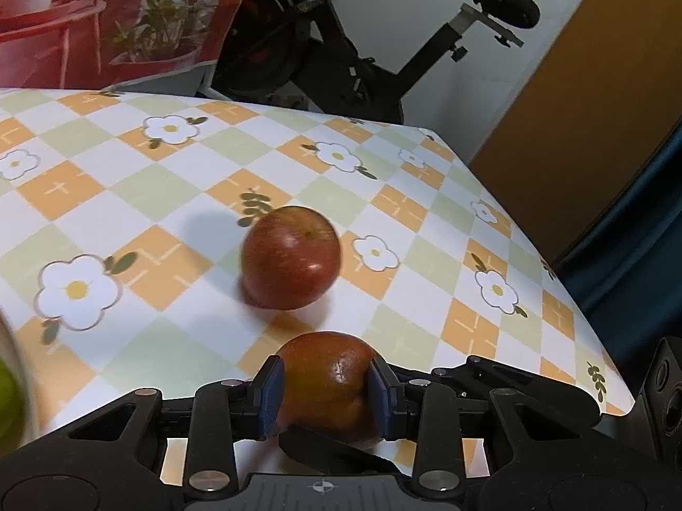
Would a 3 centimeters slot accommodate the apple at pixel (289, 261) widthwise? no
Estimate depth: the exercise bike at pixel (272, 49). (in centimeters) about 113.2 centimeters
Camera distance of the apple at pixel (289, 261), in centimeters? about 21.9 centimeters
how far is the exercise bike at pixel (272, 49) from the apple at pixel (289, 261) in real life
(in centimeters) about 118.1 centimeters
